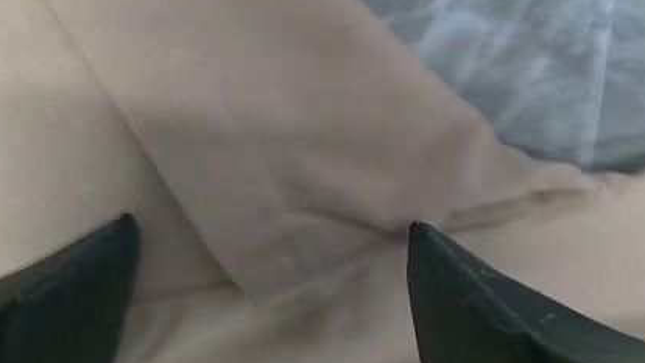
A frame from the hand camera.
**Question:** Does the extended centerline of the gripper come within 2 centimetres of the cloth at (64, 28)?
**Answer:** No.

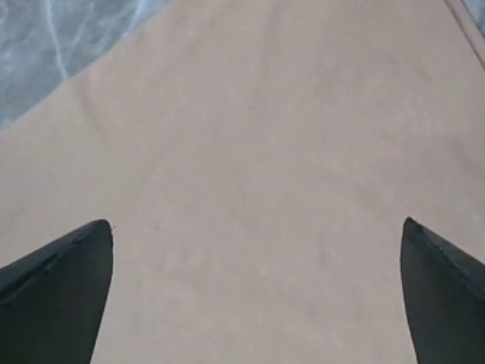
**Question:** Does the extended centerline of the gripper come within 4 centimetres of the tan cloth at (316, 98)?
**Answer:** No.

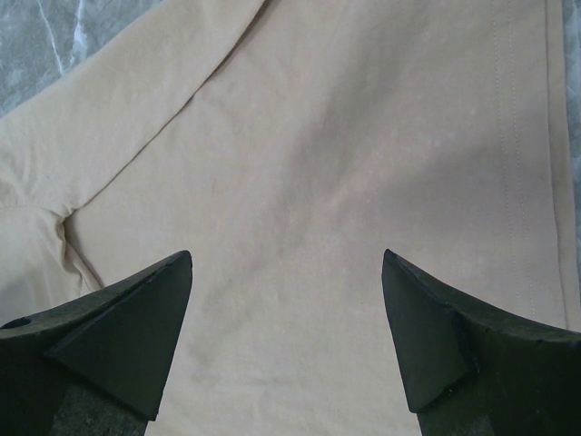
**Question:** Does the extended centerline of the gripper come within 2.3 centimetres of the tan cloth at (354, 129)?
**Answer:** No.

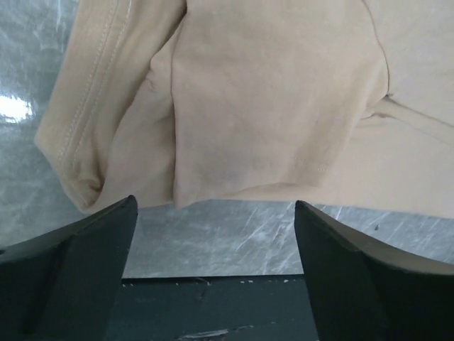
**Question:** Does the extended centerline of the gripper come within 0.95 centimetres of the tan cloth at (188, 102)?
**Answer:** No.

